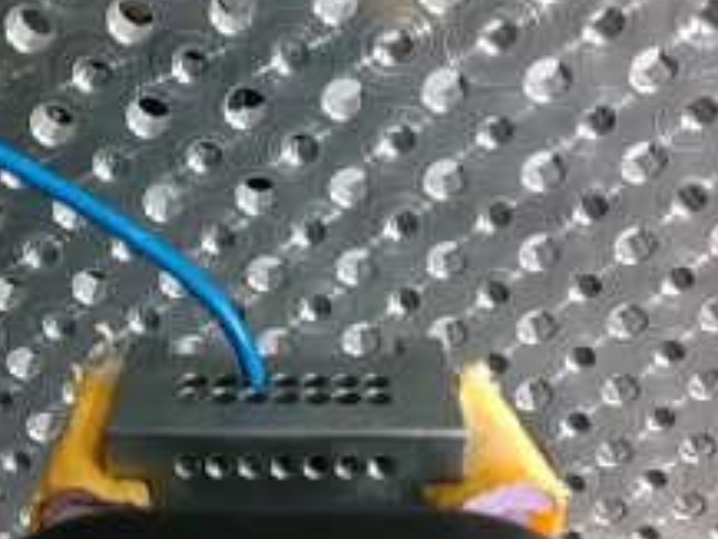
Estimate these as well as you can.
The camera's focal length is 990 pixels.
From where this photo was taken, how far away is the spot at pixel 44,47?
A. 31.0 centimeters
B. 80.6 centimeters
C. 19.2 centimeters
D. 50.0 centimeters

C

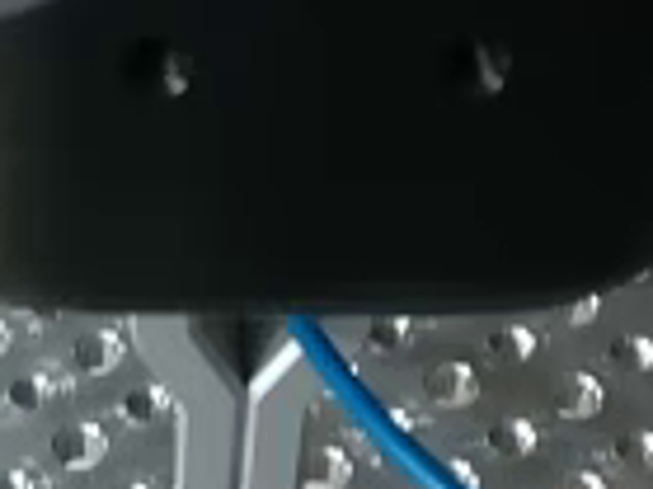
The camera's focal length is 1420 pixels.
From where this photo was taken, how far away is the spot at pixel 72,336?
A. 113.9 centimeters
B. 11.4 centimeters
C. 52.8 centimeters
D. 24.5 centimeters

D

